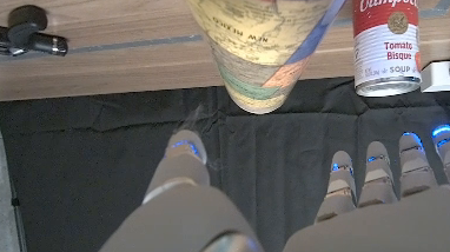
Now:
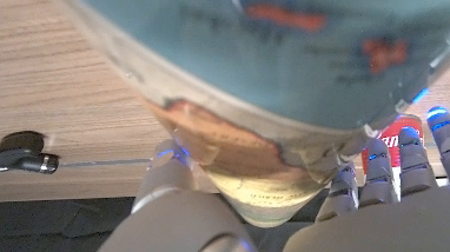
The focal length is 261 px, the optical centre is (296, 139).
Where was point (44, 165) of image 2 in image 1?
[54, 47]
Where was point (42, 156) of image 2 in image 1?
[51, 37]
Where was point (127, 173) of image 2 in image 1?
[135, 60]
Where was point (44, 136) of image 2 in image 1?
[45, 11]
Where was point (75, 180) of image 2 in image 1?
[90, 71]
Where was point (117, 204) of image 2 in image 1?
[135, 98]
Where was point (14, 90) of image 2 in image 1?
out of view
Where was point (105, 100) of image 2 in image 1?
out of view
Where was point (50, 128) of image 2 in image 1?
[48, 1]
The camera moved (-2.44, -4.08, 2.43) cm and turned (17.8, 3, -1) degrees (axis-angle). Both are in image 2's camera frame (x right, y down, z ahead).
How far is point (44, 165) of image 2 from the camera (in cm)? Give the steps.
Same point in image 1: (54, 47)
Lens distortion: small, but non-square pixels can throw off triangulation
Estimated depth ≈ 33.4 cm
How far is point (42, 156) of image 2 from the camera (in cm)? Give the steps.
Same point in image 1: (51, 37)
Lens distortion: small, but non-square pixels can throw off triangulation
Estimated depth ≈ 33.3 cm
